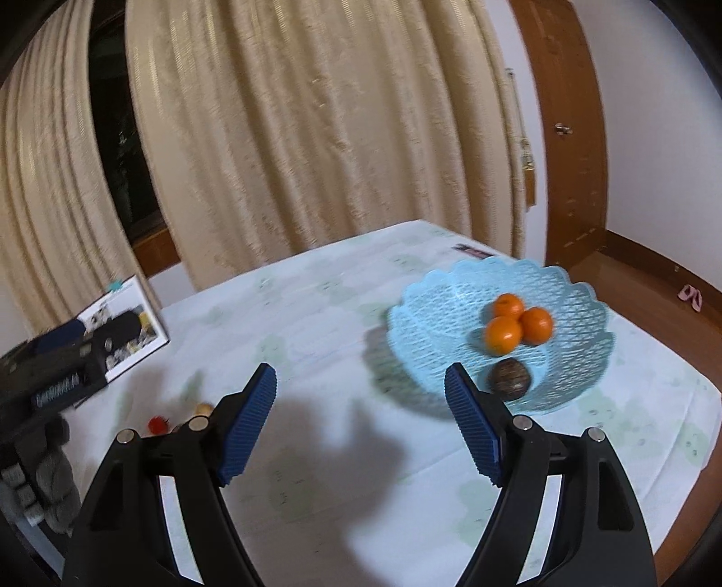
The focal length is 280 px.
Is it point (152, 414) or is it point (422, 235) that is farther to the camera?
point (422, 235)

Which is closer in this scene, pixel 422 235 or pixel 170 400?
pixel 170 400

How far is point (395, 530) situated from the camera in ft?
0.449

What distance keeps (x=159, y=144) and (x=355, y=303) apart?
2.138 ft

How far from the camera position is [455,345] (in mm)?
274

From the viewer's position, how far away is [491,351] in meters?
0.240

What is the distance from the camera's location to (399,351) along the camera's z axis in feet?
0.710

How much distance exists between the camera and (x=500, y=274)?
0.976 ft

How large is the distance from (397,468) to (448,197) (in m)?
0.854

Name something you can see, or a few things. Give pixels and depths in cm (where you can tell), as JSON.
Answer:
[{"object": "light blue lattice basket", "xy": [582, 307], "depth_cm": 21.2}, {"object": "dark brown passion fruit", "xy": [508, 378], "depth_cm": 19.5}, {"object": "wooden floor", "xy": [630, 290]}]

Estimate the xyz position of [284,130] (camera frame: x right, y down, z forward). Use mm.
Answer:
(-204, -460, 657)

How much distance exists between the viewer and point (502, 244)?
0.933 meters

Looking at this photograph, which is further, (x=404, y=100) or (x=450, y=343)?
(x=404, y=100)

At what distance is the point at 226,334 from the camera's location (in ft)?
1.309

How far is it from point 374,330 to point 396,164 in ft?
2.125

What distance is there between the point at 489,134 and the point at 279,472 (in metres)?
1.009

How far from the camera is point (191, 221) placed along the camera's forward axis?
0.633m

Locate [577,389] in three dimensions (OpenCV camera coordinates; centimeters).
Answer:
(16.6, 7.0, 15.2)
